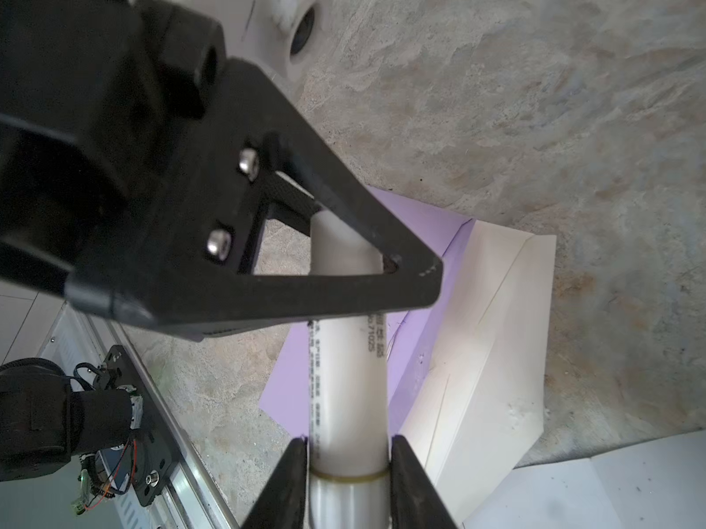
The camera depth at the point at (662, 221) is 7.6 in.
The point at (248, 75) is at a depth of 3.1 in.
The actual distance between the point at (192, 216) and the point at (662, 221) is close to 10.1 in.
The distance of the point at (561, 33) from the point at (272, 93) is about 10.9 in.
Measured point to point, the point at (248, 75) and the point at (489, 256) are 7.9 in apart.
